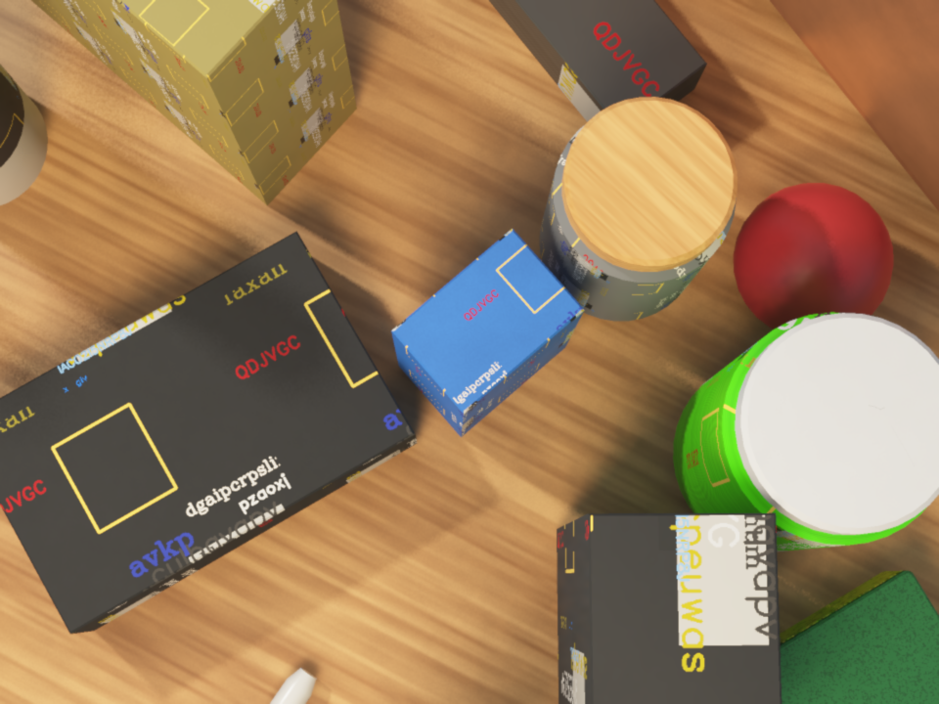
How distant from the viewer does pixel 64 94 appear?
70.7 centimetres

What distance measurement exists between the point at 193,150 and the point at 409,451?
0.17m

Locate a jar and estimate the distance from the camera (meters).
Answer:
[638, 206], 0.585 meters

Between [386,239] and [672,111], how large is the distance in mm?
162

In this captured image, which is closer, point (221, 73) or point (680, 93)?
point (221, 73)

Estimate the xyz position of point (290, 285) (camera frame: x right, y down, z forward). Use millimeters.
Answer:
(-74, -28, 651)

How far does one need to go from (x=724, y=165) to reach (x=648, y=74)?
0.332ft

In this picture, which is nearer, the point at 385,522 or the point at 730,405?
the point at 730,405

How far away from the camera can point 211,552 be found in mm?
638

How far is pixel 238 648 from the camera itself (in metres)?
0.67

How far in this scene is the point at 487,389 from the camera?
1.940 feet

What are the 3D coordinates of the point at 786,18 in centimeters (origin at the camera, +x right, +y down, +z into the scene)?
(14.4, -15.2, 71.2)

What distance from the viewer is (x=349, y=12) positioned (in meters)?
0.71

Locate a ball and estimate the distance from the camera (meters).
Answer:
(812,254), 0.634 meters

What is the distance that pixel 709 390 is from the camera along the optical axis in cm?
61.7

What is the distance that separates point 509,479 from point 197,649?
0.501 feet

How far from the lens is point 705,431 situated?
597 millimetres

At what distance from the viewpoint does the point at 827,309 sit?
2.104ft

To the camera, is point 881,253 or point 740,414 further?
point 881,253
